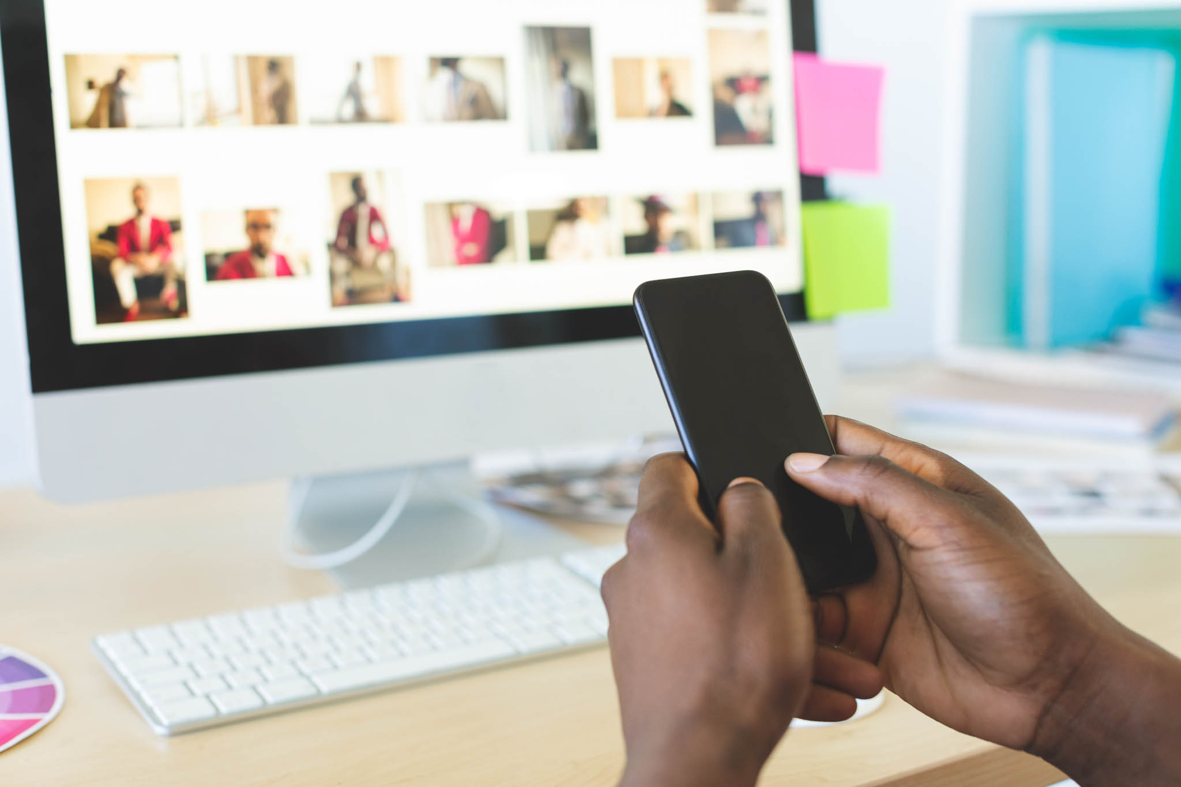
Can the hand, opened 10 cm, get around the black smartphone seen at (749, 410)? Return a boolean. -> True
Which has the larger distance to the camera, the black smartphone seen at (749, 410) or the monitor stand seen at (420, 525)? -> The monitor stand.
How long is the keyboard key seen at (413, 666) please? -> 9.4 cm.
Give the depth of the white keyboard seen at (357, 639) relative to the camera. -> 76.4 cm.
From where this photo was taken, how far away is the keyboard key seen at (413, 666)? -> 73.8 cm.
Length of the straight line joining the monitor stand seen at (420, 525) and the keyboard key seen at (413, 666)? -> 23.3 cm.
